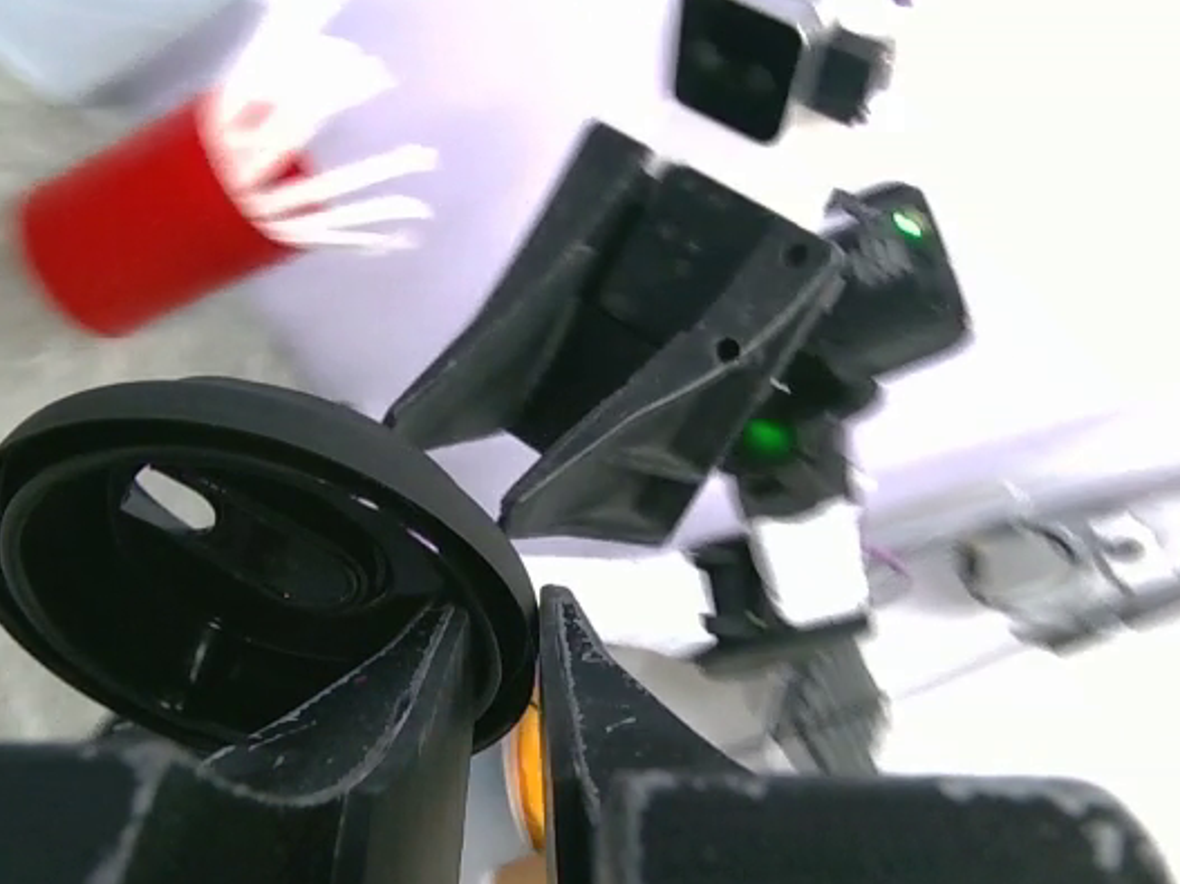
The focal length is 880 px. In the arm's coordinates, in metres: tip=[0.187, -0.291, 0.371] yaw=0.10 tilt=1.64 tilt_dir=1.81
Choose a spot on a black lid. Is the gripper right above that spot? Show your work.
Black lid: pixel (245, 553)
Going straight down, the gripper lands at: (254, 684)
Error right in the image ≈ -0.022 m
Error up in the image ≈ 0.009 m
Image right, in the arm's axes = (cos(yaw), sin(yaw)) = (cos(0.10), sin(0.10)) = (0.995, 0.100)
Image up, in the arm's axes = (-sin(yaw), cos(yaw)) = (-0.100, 0.995)
Move = error right × image right + error up × image up = -0.022 × (0.995, 0.100) + 0.009 × (-0.100, 0.995) = (-0.023, 0.007) m
New position = tip + move = (0.187, -0.291) + (-0.023, 0.007) = (0.164, -0.284) m
Length of the move = √((-0.023)² + 0.007²) = 0.024 m
Lined up (within 0.02 m)? 0.024 ≥ 0.02, so no
